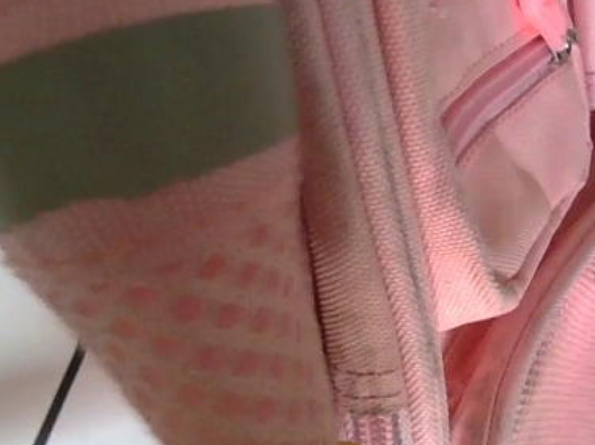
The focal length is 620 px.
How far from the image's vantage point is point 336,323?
9.8 cm

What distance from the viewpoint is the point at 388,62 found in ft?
0.32

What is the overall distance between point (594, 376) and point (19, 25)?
0.18m

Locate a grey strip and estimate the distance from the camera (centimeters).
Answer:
[120, 125], 5.3 centimeters

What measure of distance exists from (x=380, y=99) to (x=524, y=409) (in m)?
0.09

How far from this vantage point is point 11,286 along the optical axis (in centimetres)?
18.7

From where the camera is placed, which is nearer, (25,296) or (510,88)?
(510,88)

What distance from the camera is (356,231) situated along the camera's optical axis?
95mm

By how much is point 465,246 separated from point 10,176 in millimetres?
84

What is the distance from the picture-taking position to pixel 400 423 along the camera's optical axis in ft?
0.33

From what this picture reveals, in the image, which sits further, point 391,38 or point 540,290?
point 540,290

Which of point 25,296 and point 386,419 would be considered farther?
point 25,296

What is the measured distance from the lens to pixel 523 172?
15.4 centimetres

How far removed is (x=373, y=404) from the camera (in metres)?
0.10

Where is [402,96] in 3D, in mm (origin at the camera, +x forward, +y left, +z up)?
(100, -17, 20)

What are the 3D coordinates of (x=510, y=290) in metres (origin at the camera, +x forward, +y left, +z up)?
(0.129, -0.044, -0.014)

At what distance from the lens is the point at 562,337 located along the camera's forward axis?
0.16 meters

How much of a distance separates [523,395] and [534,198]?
0.05 m
